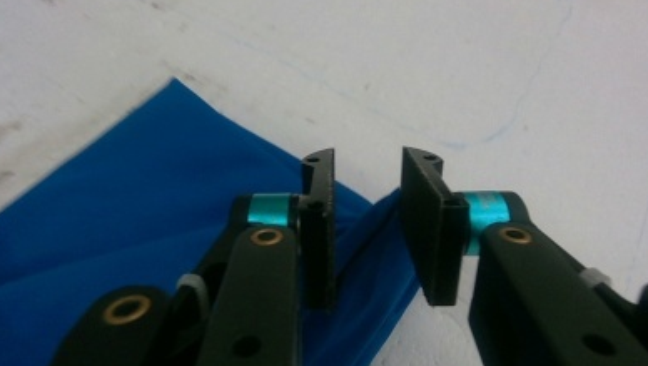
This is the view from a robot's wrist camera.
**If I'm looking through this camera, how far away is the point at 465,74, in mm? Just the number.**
207

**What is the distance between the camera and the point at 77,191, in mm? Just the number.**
170

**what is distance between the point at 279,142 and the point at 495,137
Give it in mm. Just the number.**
111

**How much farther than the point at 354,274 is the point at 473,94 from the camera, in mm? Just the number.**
75

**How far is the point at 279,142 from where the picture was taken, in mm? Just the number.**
185

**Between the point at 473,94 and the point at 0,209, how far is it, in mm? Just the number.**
240

